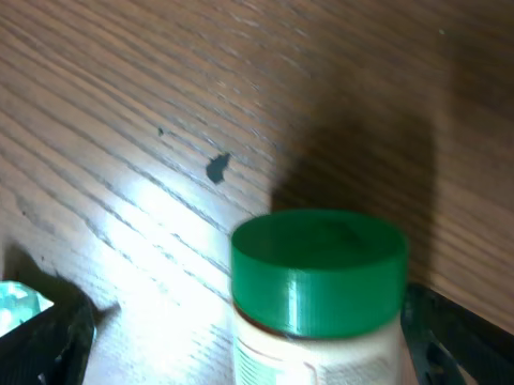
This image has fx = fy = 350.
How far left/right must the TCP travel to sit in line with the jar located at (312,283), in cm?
right 2 cm
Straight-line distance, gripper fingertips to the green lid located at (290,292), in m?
roughly 0.02 m
